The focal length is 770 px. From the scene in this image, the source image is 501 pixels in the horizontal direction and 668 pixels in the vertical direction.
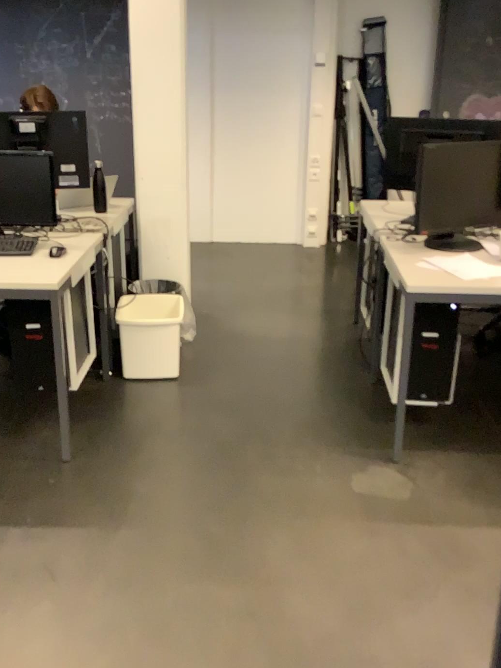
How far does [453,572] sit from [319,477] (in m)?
0.66

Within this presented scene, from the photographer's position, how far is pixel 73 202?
4100 mm

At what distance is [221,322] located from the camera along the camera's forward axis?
4.52 meters

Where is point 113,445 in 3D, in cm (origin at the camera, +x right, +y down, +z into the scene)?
(-56, 45, 312)

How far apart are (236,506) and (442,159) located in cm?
164

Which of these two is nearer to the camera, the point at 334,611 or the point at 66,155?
the point at 334,611

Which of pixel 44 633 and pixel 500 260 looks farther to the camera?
pixel 500 260

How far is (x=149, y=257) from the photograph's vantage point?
427cm

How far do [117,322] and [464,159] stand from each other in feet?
5.61

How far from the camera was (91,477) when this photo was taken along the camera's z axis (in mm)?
2877

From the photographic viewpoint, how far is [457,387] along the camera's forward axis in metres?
3.65

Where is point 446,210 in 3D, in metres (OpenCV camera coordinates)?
(0.82, -0.52, 3.20)

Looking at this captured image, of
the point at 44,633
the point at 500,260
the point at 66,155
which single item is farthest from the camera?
the point at 66,155

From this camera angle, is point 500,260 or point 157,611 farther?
point 500,260

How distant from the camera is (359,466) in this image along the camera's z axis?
2986 millimetres

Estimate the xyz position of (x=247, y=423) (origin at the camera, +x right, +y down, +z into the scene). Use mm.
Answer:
(-14, 385, 3316)

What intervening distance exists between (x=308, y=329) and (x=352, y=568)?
6.97 feet

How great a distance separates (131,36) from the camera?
3.90 meters

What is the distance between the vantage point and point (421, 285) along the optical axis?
2.81 m

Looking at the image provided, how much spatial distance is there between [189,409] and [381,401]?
2.86 feet

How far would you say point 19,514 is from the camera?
8.67 feet

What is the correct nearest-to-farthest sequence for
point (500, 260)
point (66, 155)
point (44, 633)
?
1. point (44, 633)
2. point (500, 260)
3. point (66, 155)

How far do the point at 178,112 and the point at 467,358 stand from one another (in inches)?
78.4
